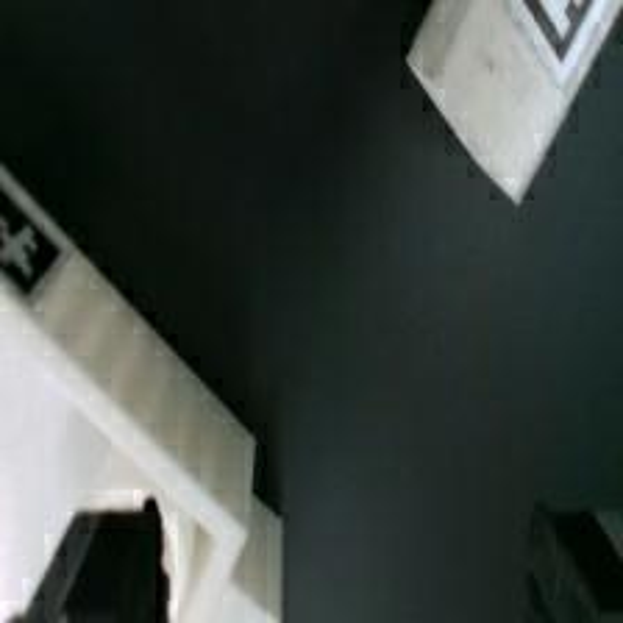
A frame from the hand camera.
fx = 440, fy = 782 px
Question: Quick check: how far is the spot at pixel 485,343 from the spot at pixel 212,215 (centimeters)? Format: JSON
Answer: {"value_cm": 10.0}

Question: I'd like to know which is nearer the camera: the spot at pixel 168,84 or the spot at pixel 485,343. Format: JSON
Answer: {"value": "spot at pixel 168,84"}

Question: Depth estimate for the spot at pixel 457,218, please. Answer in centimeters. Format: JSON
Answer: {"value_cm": 14.9}

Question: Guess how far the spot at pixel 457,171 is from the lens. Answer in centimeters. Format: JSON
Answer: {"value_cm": 14.6}

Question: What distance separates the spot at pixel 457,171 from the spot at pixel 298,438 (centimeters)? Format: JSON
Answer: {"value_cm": 7.8}

